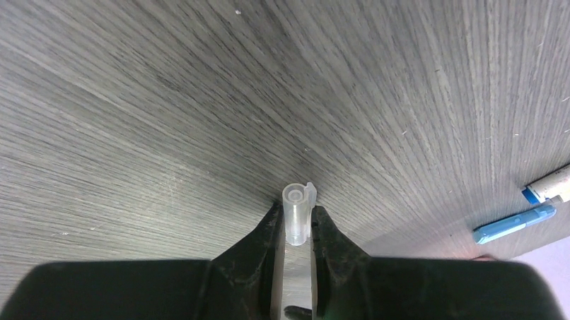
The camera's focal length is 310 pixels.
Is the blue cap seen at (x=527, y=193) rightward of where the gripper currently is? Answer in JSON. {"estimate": true}
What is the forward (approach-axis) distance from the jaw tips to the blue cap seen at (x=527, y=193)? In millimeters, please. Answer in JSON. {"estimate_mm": 55}
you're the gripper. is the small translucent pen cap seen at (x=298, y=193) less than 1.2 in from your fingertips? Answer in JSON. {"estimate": true}
